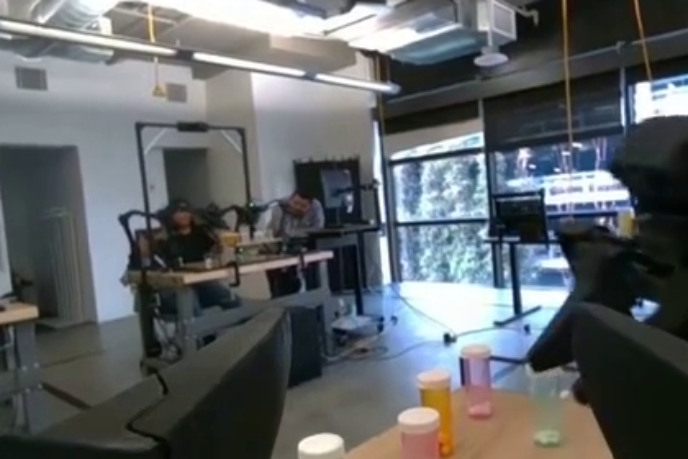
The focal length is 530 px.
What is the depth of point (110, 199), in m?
5.030
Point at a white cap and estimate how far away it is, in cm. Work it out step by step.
Position in the image: (320, 448)
Opposite edges: (298, 449), (344, 449)
Size in pixels = 344 - 298 = 46 px
Actual size ≈ 2.6 cm
Depth = focal length × actual size / size in pixels = 530 × 2.6 / 46 = 30.0 cm
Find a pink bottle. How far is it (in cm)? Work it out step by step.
Position in the image: (477, 381)
Opposite edges: (475, 344), (478, 418)
Size in pixels = √((478 - 475)² + (418 - 344)²) = 74 px
Actual size ≈ 6.5 cm
Depth = focal length × actual size / size in pixels = 530 × 6.5 / 74 = 46.6 cm
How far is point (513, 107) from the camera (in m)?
4.767
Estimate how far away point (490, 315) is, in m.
4.589
